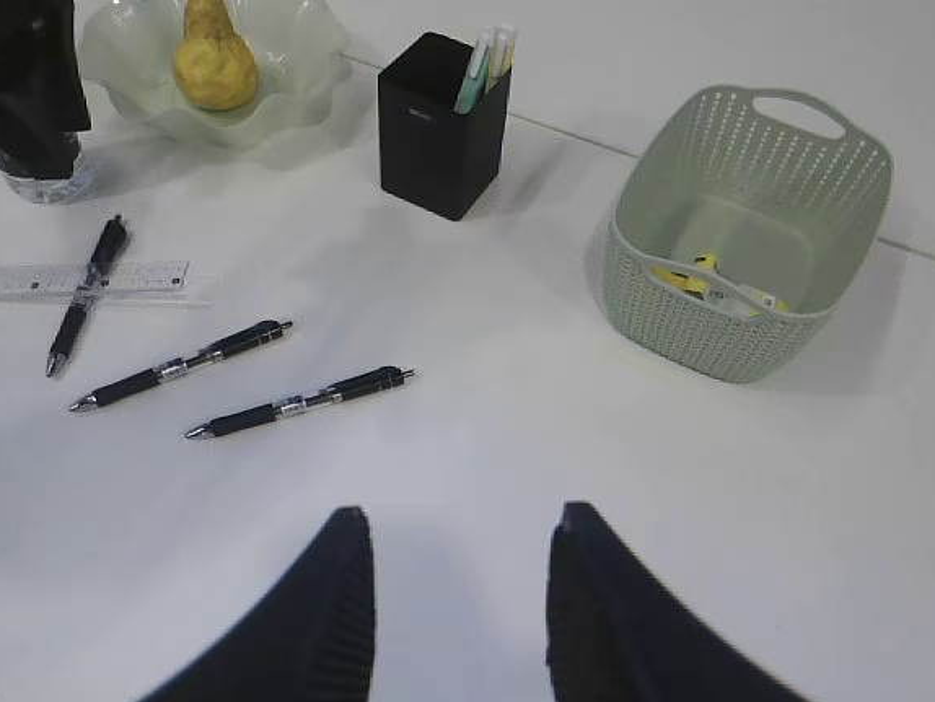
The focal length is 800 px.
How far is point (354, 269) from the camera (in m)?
0.59
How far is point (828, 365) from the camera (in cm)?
56.2
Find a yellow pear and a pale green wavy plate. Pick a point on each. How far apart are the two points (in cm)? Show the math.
Yellow pear: at (212, 61), depth ~ 64.9 cm
Pale green wavy plate: at (302, 48), depth ~ 72.4 cm
Gap in the image plane ~ 6.9 cm
Depth gap = 72.4 - 64.9 = 7.5 cm
Straight-line distance = sqrt(gap in the image plane**2 + depth gap**2) = sqrt(6.9**2 + 7.5**2) = 10.2 cm
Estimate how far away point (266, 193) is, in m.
0.64
